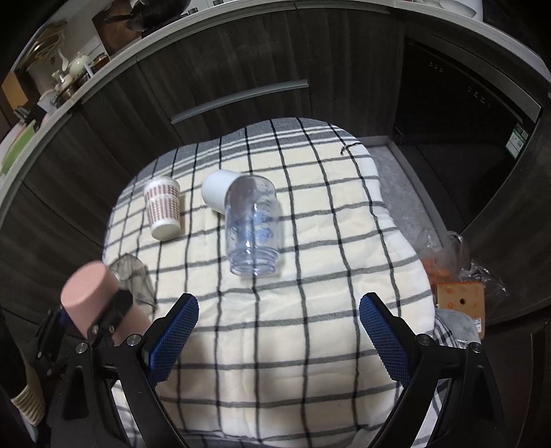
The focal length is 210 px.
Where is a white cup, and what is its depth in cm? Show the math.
Pixel: (217, 184)
Edges: (209, 206), (229, 170)
Size in pixels = √((229 − 209)² + (206 − 170)²) = 41 px
Real size ≈ 6.1 cm
Depth = focal length × real size / size in pixels = 210 × 6.1 / 41 = 31.2 cm
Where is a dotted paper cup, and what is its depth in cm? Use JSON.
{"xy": [161, 193], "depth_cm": 31.4}
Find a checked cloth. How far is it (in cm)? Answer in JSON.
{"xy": [278, 363], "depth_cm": 22.0}
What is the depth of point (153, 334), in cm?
7.2
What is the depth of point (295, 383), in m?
0.204
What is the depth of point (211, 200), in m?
0.298
